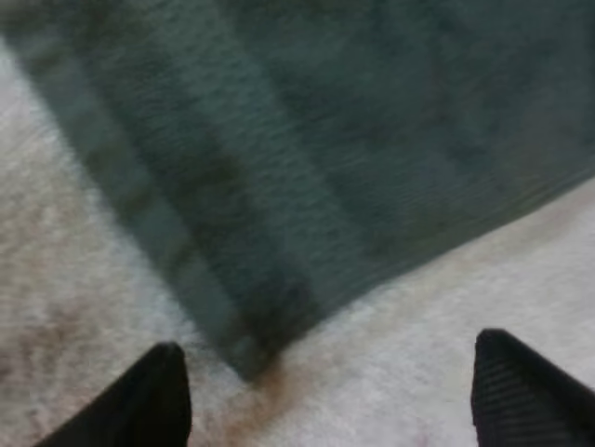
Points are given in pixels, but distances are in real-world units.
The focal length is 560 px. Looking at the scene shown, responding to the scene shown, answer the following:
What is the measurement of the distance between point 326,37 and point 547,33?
0.111 m

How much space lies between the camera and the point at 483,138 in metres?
0.245

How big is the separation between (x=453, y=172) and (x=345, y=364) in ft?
0.299

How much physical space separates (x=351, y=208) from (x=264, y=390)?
0.245ft

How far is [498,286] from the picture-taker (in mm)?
237

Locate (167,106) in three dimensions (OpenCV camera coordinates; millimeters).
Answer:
(-50, -45, 201)

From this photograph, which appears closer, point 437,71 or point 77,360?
point 77,360

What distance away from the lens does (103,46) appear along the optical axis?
19.7cm

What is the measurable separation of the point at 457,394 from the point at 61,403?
5.59 inches

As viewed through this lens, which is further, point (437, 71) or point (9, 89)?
point (437, 71)

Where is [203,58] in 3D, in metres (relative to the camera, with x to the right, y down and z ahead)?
(-0.039, -0.064, 0.208)

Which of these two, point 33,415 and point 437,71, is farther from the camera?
point 437,71

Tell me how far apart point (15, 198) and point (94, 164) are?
2.6 cm

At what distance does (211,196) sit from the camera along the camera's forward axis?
20.0 centimetres

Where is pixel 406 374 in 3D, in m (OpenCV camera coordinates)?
(0.037, 0.054, 0.216)

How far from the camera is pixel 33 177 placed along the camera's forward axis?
184mm

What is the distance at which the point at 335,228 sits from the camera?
21.4cm

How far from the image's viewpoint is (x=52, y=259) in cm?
18.2

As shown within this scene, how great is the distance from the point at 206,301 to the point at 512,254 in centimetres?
13.1

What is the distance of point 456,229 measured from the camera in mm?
233

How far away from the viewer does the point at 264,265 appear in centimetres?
20.3
